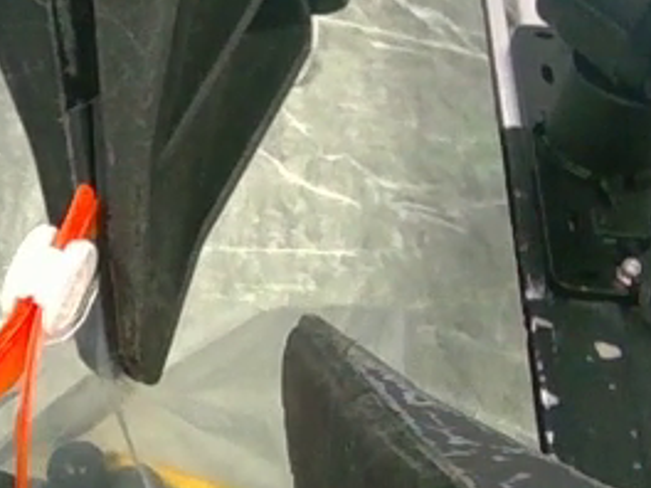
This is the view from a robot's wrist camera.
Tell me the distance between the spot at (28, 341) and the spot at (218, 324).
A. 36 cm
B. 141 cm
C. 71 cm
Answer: A.
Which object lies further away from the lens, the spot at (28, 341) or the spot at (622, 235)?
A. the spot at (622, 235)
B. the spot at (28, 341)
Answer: A.
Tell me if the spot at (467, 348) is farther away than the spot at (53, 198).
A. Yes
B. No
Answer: A.
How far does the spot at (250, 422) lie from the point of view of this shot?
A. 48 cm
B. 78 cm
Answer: A.
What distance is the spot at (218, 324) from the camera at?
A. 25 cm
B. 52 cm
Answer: B.
